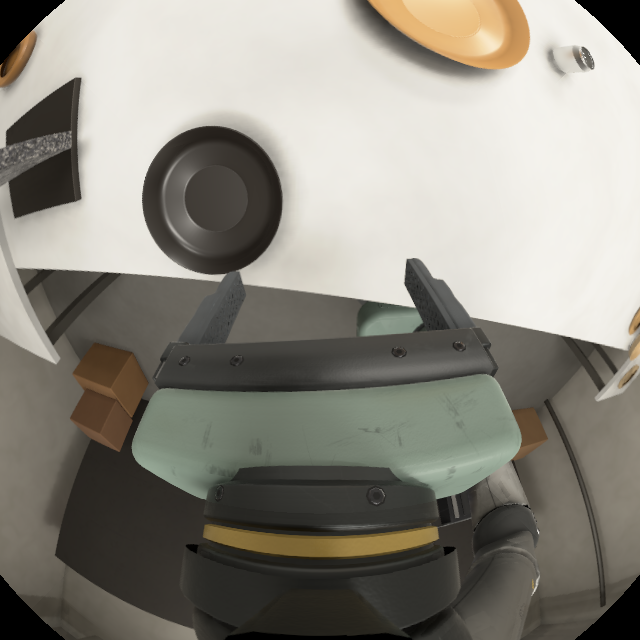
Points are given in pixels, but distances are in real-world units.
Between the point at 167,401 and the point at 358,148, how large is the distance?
0.350 m

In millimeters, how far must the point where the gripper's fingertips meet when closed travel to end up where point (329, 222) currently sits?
219

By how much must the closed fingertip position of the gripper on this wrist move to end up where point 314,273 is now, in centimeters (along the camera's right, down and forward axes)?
(-1.1, -4.7, 24.0)

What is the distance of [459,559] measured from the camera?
1.307 meters

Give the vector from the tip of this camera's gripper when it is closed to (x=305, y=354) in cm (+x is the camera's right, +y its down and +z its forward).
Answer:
(-0.6, 4.0, -8.7)

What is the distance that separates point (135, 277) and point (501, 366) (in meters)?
2.936

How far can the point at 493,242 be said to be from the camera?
13.70 inches

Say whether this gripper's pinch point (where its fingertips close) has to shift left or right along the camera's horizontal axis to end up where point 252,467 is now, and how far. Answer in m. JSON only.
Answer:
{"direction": "left", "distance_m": 0.016}

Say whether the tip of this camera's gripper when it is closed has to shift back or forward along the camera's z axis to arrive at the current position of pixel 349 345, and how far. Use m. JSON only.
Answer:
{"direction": "back", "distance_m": 0.086}

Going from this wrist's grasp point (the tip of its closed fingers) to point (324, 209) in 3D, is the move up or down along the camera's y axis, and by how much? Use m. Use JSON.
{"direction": "up", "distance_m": 0.132}

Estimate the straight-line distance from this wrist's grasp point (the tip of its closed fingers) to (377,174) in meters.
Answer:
0.236

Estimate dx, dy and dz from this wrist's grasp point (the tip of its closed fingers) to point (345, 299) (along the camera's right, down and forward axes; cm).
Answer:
(14.0, -8.5, 120.3)

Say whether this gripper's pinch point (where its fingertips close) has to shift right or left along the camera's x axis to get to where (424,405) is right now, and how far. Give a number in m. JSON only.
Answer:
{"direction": "right", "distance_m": 0.024}

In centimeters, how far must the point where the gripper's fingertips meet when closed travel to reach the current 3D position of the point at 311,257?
23.3

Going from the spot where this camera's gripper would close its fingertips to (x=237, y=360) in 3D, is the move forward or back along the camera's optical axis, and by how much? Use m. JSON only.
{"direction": "back", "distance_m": 0.087}

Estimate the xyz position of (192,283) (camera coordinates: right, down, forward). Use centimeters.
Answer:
(-74.6, -21.3, 129.9)

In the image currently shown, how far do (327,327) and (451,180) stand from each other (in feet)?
4.056

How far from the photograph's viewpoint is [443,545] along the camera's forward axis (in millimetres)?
1464

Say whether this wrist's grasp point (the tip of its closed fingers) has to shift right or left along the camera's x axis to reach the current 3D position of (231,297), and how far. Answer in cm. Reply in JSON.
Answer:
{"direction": "left", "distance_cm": 5.5}

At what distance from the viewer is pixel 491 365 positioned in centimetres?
6.2
